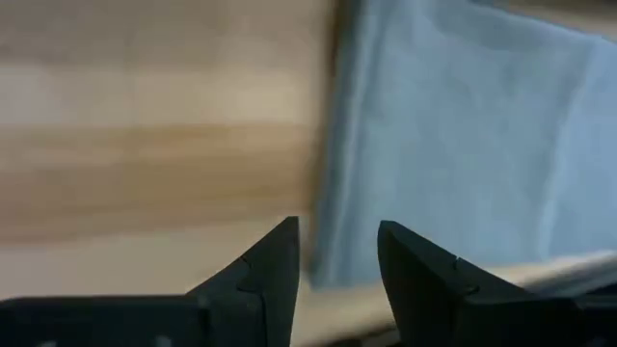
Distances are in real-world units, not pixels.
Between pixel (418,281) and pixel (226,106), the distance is 4.1 in.
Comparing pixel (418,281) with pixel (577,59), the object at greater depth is pixel (577,59).
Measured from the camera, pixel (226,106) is 5.3 in away.
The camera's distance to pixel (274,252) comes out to 3.0 in.
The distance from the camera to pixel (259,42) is 5.2 in.
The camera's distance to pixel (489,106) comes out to 6.9 in.
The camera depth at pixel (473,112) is 6.8 in.
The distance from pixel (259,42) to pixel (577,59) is 7.7 in.
